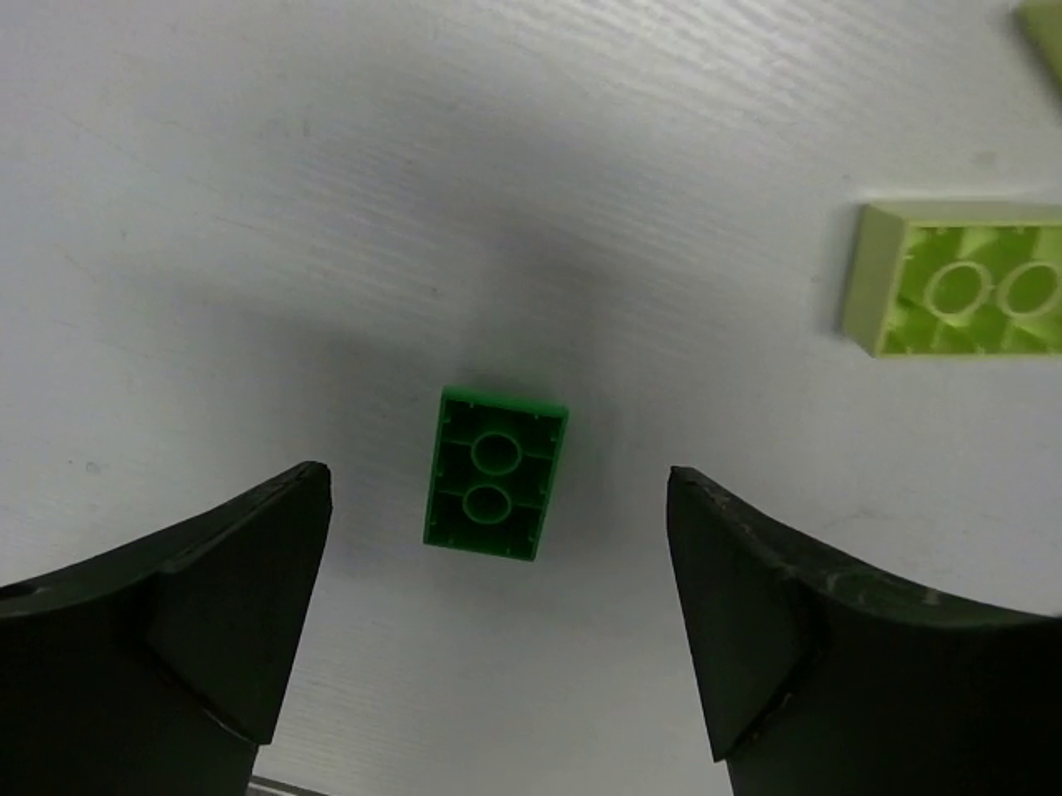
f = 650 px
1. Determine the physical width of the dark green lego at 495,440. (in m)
About 0.03 meters across.
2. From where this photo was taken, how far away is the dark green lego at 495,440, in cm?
Somewhere near 17 centimeters.
